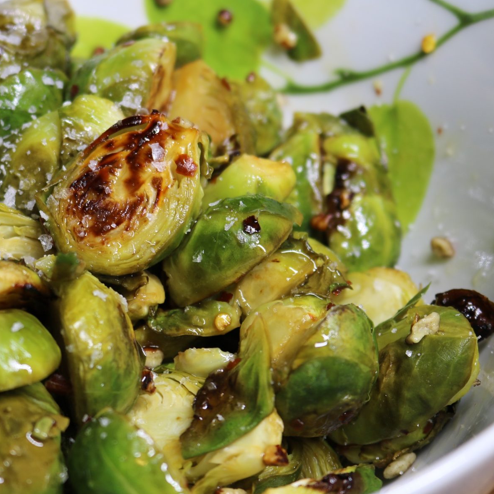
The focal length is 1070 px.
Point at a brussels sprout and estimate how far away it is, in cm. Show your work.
Pixel: (129, 195)
Opposite edges: (74, 250), (193, 128)
Size in the image = √((193 - 74)² + (250 - 128)²) = 170 px
Actual size ≈ 3.3 cm
Distance = focal length × actual size / size in the image = 1070 × 3.3 / 170 = 20.8 cm
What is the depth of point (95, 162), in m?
0.209
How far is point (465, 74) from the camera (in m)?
0.261
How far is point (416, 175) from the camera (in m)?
0.273
